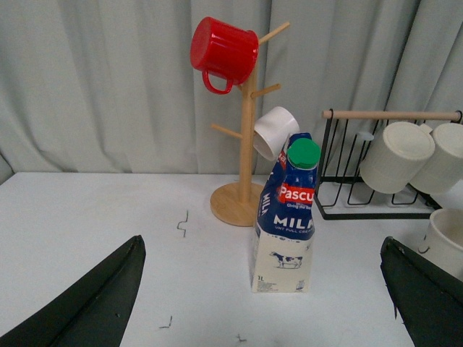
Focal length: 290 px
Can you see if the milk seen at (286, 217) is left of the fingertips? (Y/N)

N

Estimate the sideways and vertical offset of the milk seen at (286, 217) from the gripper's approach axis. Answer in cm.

It's 4.8 centimeters to the right and 11.5 centimeters down in the gripper's frame.

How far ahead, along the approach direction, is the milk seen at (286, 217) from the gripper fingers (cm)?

16.0 centimeters more.

